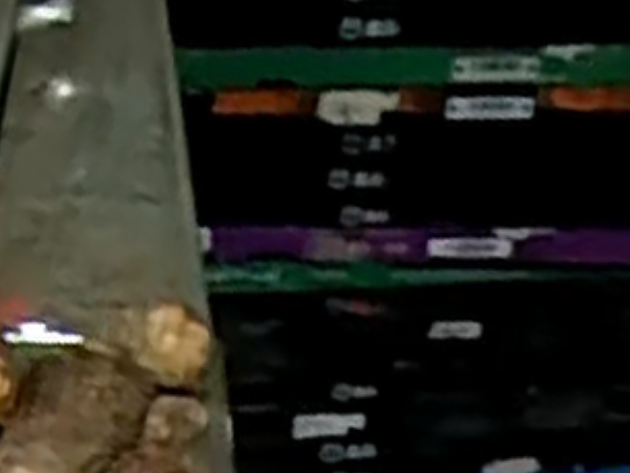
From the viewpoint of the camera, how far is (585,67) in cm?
147.2

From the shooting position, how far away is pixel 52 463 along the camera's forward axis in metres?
0.605

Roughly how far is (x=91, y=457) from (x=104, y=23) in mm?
704

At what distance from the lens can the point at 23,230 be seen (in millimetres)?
899

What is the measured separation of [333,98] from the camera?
1.425 meters

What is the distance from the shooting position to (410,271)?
5.186 ft

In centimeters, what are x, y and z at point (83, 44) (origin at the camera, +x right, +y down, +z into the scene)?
(-18.9, -15.7, 127.6)

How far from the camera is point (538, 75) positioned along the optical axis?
1456mm

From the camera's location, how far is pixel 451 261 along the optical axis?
159.1 centimetres

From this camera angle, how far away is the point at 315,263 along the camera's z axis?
60.29 inches

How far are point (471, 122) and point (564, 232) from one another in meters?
0.185

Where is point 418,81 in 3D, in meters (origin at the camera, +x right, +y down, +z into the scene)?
(0.092, -0.140, 1.441)

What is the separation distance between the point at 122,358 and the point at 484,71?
0.855 meters

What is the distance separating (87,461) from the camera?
0.613 meters

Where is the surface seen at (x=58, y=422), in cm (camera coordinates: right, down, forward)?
(-10.1, 7.4, 61.2)
